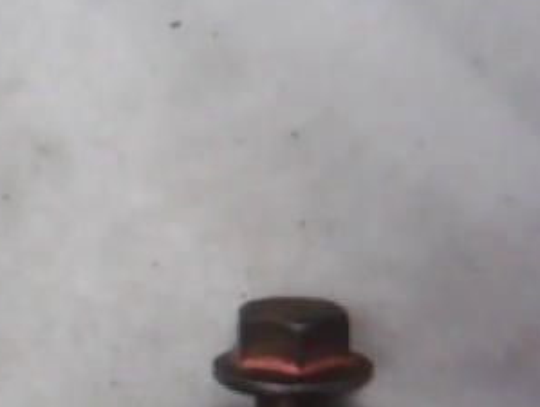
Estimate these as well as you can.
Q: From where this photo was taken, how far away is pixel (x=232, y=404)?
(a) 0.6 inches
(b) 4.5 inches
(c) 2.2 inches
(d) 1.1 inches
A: b
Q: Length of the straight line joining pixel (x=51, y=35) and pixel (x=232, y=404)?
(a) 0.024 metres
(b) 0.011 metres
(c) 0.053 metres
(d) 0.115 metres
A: c
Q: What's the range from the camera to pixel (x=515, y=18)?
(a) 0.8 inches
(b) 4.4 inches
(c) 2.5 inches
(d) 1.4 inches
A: b
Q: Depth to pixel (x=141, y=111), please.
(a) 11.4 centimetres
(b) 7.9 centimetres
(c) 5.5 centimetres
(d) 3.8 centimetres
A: a
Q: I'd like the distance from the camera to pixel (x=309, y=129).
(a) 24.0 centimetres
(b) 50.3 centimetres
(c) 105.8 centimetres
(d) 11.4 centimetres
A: d
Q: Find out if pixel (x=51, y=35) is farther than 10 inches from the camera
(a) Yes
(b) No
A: b
